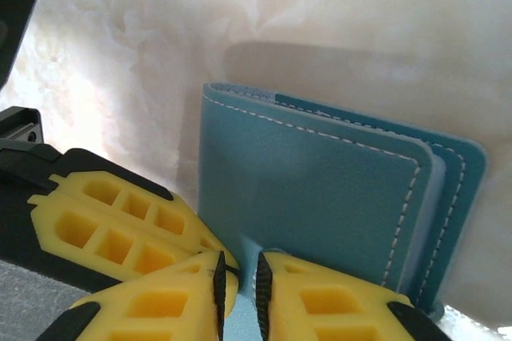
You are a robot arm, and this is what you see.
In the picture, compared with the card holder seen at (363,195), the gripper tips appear lower.
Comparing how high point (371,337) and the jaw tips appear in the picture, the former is lower.
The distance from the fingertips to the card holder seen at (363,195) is 4.0 centimeters.
